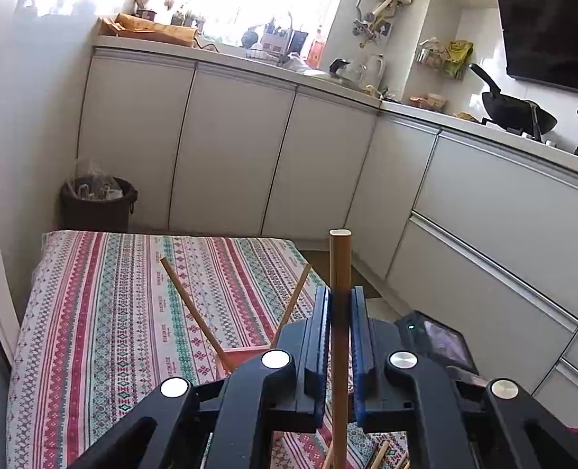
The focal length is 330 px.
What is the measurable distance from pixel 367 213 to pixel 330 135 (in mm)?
371

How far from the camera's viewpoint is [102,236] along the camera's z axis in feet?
2.084

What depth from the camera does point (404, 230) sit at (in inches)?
45.96

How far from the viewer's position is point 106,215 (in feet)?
2.908

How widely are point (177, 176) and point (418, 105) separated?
1259 millimetres

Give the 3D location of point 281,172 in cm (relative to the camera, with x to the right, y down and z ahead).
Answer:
(-3.3, -24.9, 131.4)

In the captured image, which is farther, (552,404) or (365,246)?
(365,246)

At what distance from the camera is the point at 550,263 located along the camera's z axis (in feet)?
2.079

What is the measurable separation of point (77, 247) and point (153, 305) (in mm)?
228

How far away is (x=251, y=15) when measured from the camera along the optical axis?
152.3cm

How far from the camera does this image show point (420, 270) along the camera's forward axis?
1.087 meters

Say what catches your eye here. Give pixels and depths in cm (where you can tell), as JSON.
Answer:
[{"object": "wooden chopstick", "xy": [341, 263], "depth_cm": 11.1}, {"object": "dark bin", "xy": [99, 205], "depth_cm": 85.8}, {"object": "pink basket", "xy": [247, 355]}]

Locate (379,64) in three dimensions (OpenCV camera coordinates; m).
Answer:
(0.493, -0.973, 1.629)

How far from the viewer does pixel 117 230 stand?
3.138 ft

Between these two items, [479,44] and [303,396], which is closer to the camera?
[303,396]

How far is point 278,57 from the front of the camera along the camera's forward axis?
58.42 inches

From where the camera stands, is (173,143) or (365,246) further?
(365,246)

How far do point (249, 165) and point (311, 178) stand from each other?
0.279 m
